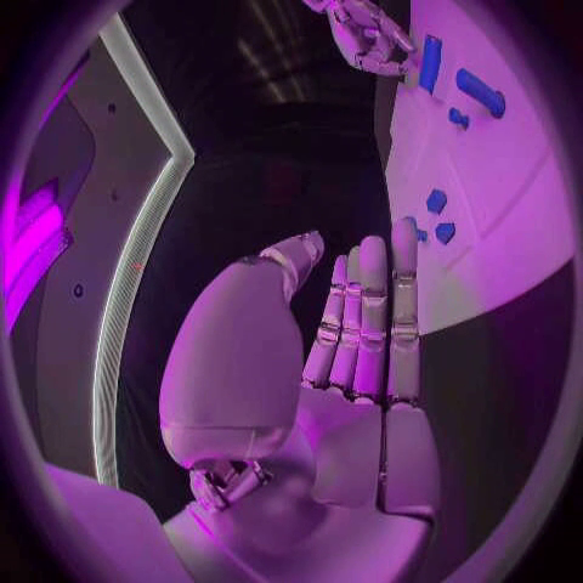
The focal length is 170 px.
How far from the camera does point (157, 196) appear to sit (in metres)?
1.160

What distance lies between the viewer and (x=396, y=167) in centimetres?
30.8

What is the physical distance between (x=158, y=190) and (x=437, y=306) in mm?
1993

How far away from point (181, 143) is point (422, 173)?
6.610 ft

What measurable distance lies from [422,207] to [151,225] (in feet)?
6.148

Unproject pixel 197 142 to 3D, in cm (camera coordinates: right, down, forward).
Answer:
(-102.9, -128.0, 129.0)

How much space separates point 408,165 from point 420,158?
5.9cm

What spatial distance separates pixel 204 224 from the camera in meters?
1.016

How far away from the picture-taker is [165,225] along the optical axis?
48.12 inches

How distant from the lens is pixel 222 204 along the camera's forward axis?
1004 millimetres

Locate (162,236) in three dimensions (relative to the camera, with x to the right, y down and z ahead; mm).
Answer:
(-1223, -409, 1195)

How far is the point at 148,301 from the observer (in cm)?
103.8

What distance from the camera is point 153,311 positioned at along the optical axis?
99.7 centimetres

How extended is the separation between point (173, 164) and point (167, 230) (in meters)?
0.606

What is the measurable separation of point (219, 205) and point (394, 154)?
106.4 centimetres

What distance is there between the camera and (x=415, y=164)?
202 mm

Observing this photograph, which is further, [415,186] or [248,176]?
[248,176]

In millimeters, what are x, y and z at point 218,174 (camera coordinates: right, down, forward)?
(-621, -775, 1133)

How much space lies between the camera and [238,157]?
1.102m
